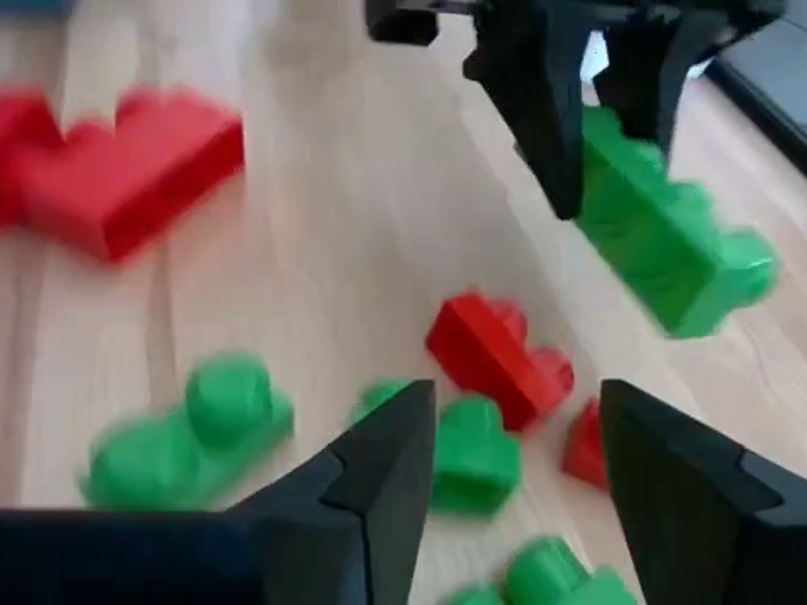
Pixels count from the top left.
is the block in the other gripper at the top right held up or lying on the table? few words held up off the table
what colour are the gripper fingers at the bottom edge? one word Black
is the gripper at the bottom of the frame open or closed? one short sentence The gripper is open.
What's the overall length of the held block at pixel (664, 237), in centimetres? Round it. ~7 cm
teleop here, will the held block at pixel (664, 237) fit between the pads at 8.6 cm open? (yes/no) yes
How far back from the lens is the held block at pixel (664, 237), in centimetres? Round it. ~18 cm
